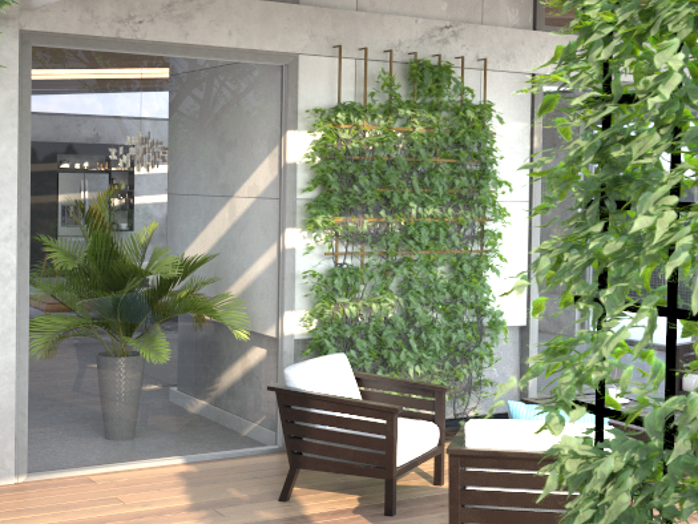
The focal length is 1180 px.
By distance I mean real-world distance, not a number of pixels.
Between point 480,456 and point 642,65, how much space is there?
3.28m

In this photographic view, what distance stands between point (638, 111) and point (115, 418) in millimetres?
5766

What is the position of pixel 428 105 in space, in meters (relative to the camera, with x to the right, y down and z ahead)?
(0.56, -1.09, 8.14)

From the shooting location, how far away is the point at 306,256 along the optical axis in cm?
797

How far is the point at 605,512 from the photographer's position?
2366 millimetres

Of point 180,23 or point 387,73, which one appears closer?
point 180,23

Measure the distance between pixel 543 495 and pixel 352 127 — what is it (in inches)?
223

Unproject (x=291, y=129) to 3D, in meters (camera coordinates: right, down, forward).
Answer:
(-0.38, -0.88, 7.83)

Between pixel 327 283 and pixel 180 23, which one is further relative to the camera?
pixel 327 283

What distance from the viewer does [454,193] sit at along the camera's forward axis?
8358 mm

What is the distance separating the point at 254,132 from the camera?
7745 millimetres

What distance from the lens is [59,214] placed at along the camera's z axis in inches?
282

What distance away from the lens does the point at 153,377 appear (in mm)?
7519

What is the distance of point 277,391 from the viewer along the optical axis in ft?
21.9

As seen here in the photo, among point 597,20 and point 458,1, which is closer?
point 597,20

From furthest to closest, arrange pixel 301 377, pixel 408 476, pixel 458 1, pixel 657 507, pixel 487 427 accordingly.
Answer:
pixel 458 1 → pixel 408 476 → pixel 301 377 → pixel 487 427 → pixel 657 507

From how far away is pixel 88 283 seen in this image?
7275mm

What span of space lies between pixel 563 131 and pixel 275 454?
224 inches

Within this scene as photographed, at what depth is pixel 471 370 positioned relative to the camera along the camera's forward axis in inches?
335

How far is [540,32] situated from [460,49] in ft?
2.47

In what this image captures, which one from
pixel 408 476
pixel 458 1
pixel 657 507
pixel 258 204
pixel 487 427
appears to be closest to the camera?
pixel 657 507

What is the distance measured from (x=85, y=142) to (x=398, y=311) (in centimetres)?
250

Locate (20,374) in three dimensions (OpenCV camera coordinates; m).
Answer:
(-1.92, 0.66, 7.07)
